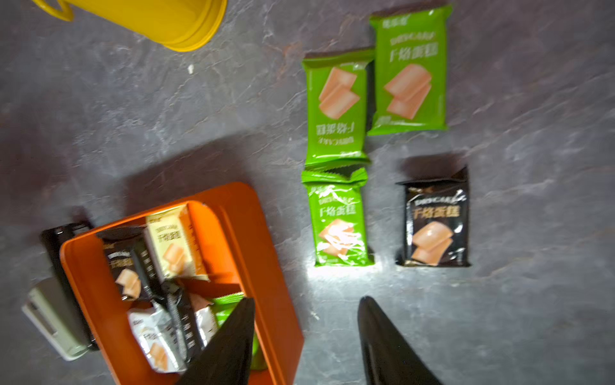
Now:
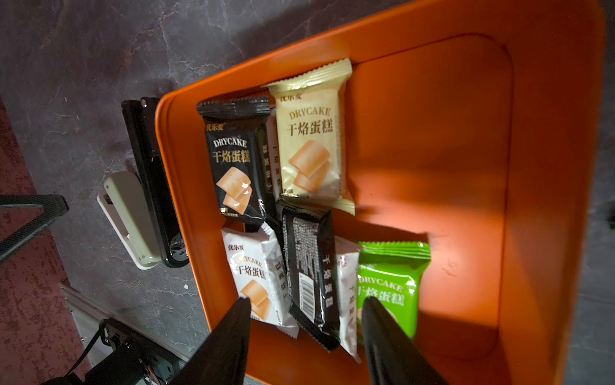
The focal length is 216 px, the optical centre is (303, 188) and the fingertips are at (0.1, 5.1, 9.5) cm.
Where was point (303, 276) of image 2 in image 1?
[179, 331]
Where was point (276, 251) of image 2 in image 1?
[165, 318]
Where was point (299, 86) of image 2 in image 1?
[159, 214]
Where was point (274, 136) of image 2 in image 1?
[151, 243]
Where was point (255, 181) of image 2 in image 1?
[140, 275]
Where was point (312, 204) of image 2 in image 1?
[181, 281]
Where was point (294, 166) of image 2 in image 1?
[166, 259]
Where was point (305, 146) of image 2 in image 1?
[169, 247]
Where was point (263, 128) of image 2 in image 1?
[142, 240]
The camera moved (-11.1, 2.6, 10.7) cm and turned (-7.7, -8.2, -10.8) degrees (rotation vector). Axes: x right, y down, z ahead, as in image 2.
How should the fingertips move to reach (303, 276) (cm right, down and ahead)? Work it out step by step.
Same point in image 1: (179, 331)
Lens distortion: small
With the camera's turn undone = (179, 331) rotated by (7.7, 8.2, 10.8) degrees = (205, 265)
Parallax in x = 205 - 303 = -98 px
Pixels from centre = 205 - 303 = -98 px
Depth = (focal length × move right - pixels from centre × move ahead) / parallax = (216 × (-11.1) - (-98) × 10.7) / (-98) = (-2397.6 - (-1048.6)) / (-98) = -1349 / (-98) = 13.8 cm
Right of the camera ≈ 0.0 cm
Down from the camera ≈ 5.3 cm
Offset = (right, down, depth) - fingertips = (0.0, 5.3, 13.8) - (0.1, 5.1, 9.5) = (-0.1, 0.2, 4.3) cm
Between the fingers? no
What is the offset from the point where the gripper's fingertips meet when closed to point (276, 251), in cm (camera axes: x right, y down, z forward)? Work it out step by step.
Same point in image 1: (165, 318)
Lens distortion: small
With the camera's turn undone = (165, 318) rotated by (7.7, 8.2, 10.8) degrees = (195, 252)
Parallax in x = 195 - 276 = -81 px
Pixels from centre = 195 - 303 = -108 px
Depth = (focal length × move right - pixels from centre × move ahead) / parallax = (216 × (-11.1) - (-108) × 10.7) / (-81) = (-2397.6 - (-1155.6)) / (-81) = -1242 / (-81) = 15.3 cm
Right of the camera ≈ -1.9 cm
Down from the camera ≈ 4.2 cm
Offset = (right, down, depth) - fingertips = (-1.9, 4.2, 15.3) - (0.1, 5.1, 9.5) = (-2.0, -0.9, 5.8) cm
Between the fingers? no
